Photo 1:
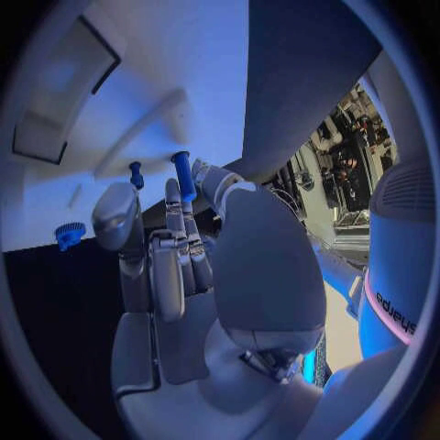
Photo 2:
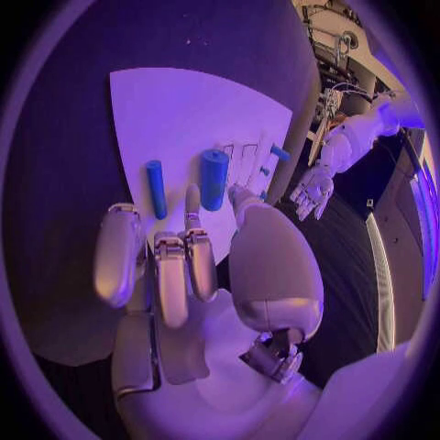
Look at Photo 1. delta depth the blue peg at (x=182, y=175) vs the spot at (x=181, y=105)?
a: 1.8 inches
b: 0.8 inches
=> a
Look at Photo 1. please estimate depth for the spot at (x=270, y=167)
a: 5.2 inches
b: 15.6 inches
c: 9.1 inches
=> b
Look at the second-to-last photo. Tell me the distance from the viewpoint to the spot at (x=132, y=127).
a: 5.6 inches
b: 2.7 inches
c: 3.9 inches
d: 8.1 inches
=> b
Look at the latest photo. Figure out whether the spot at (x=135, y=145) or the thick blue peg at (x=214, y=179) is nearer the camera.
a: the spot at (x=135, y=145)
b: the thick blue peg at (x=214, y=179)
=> a
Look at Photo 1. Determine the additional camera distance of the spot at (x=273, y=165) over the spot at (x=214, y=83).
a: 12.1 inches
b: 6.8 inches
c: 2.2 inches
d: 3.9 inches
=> a
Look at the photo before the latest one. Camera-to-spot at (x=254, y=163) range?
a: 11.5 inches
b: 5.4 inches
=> a
